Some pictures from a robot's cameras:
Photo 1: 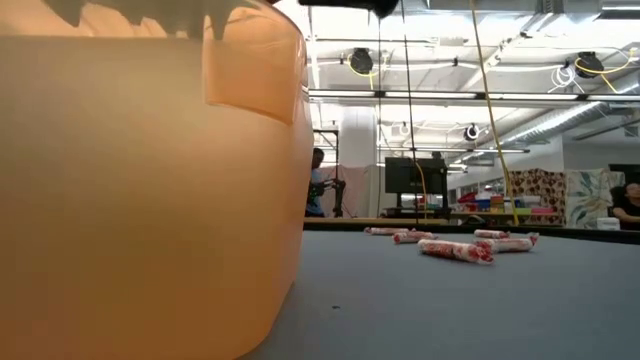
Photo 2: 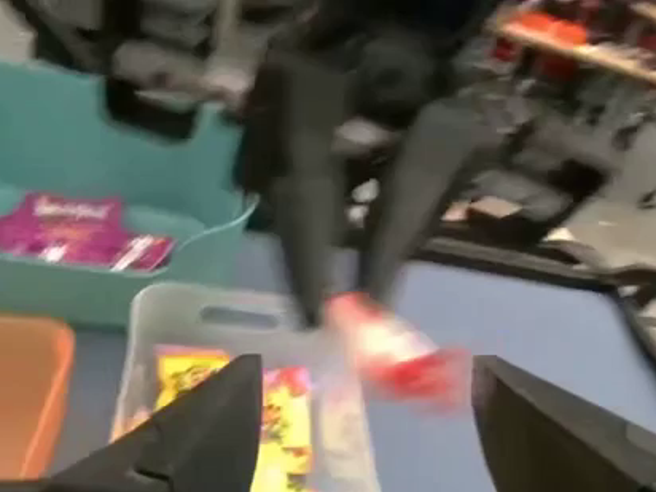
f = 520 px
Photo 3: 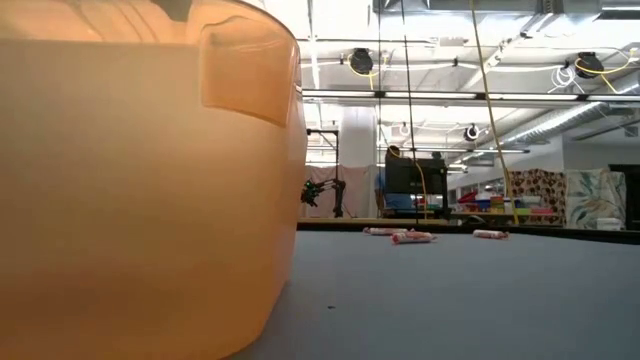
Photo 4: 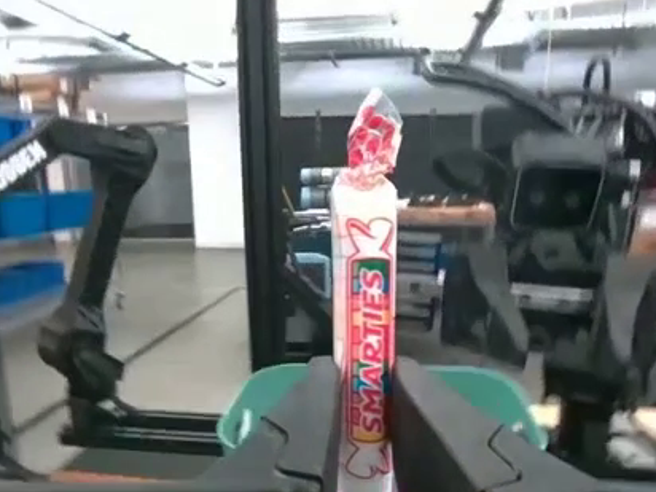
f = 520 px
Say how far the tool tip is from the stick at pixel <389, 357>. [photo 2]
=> 6 millimeters
